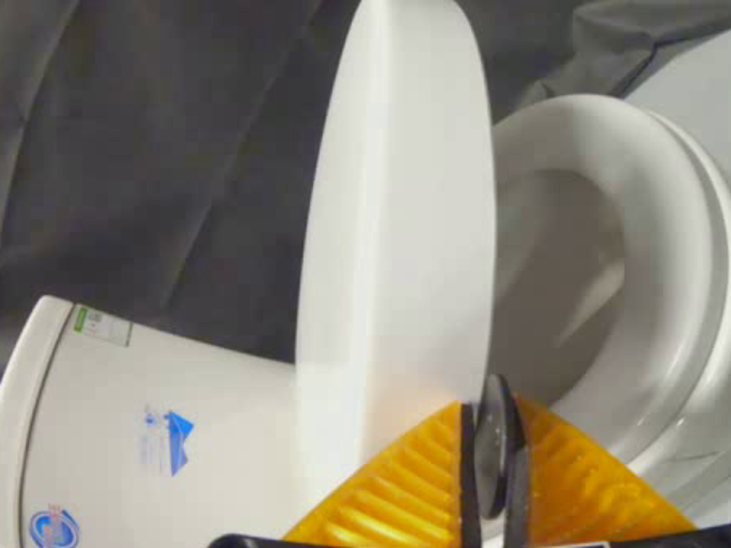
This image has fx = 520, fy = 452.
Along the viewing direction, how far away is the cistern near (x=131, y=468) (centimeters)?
41.9
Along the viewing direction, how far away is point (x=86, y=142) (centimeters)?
87.9
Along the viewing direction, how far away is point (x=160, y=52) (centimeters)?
81.9
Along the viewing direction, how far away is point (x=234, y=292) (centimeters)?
119.4
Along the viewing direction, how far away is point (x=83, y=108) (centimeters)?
83.5
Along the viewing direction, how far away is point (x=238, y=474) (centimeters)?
47.2
